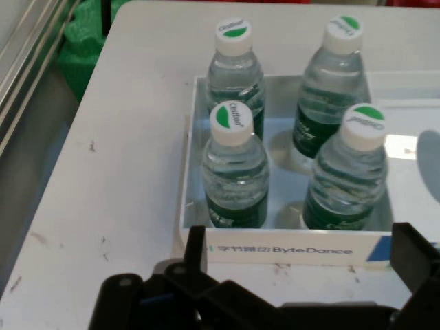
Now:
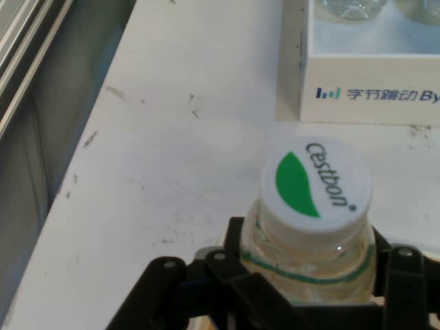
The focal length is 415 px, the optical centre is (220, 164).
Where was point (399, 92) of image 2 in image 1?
[256, 247]
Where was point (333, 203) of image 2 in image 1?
out of view
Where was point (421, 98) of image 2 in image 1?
[274, 250]
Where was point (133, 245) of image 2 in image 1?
out of view
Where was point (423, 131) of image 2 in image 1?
[284, 268]
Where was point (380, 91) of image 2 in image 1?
[242, 247]
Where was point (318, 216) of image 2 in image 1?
out of view
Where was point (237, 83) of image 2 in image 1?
[142, 226]
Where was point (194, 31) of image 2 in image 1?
[109, 177]
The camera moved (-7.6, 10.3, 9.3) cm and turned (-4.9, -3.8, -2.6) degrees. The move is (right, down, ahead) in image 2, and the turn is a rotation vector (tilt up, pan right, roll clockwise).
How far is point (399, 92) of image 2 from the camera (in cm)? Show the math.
In image 1: (256, 247)
Lens distortion: small
Corrected for the turn = (256, 247) rotated by (4.9, 3.8, 2.6) degrees = (280, 213)
Disparity in y = 213 − 92 = 121 px
Pixels from centre = 213 − 164 = 49 px
Depth = (focal length × move down − pixels from centre × move ahead) ÷ disparity = (415 × 10.3 − 49 × 9.3) ÷ 121 = (4274.5 − 455.7) ÷ 121 = 3818.8 ÷ 121 = 31.6 cm
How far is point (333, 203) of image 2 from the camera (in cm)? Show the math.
In image 1: out of view, so can't triangulate
Depth by eye ≈ 12.5 cm
